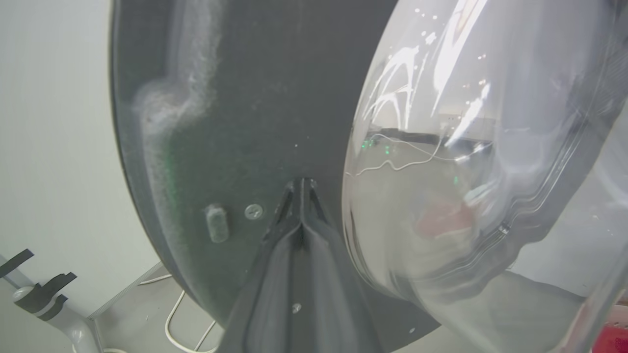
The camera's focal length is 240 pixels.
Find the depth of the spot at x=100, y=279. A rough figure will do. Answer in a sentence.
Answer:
It's about 56 centimeters away.
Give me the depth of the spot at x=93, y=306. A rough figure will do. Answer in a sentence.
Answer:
It's roughly 57 centimeters from the lens.
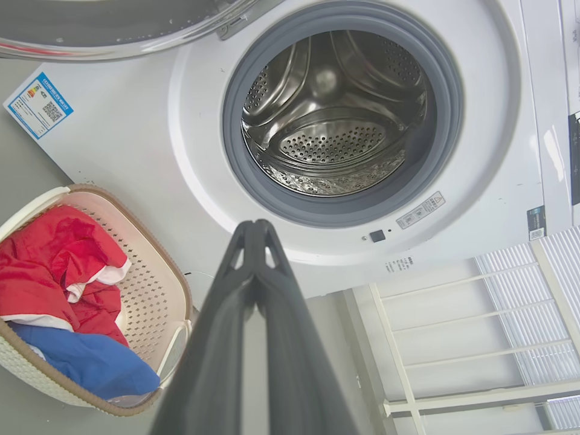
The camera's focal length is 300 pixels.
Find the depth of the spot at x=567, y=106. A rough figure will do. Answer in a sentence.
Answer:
It's about 39 centimeters away.
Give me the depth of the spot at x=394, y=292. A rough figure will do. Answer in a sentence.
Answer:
It's roughly 209 centimeters from the lens.
